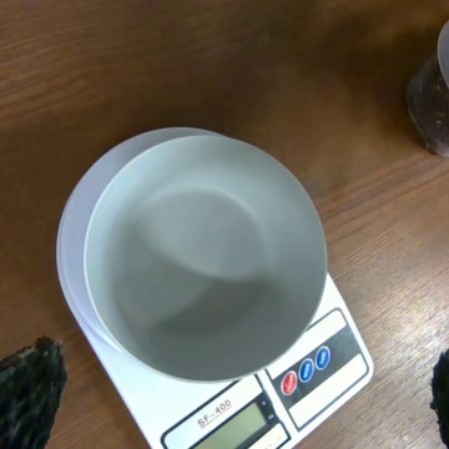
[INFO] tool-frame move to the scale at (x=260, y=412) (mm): right: 3, then down: 147, then forward: 107
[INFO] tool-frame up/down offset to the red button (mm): down: 136
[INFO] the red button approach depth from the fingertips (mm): 123
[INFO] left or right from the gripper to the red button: right
